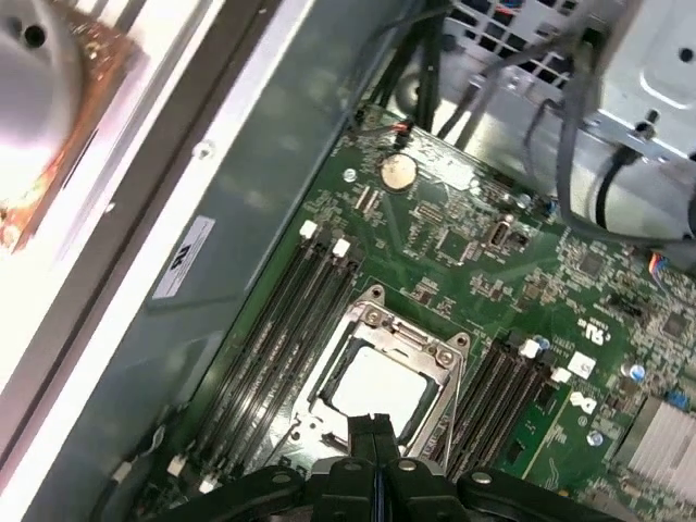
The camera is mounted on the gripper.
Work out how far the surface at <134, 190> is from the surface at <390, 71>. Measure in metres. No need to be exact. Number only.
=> 0.21
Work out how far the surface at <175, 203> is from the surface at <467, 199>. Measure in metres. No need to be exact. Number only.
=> 0.19
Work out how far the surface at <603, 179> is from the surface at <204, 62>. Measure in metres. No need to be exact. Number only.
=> 0.24
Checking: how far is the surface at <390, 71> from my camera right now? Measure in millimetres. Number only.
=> 266
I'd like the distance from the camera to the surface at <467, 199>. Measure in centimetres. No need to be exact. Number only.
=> 25
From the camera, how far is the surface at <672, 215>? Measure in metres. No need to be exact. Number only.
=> 0.26
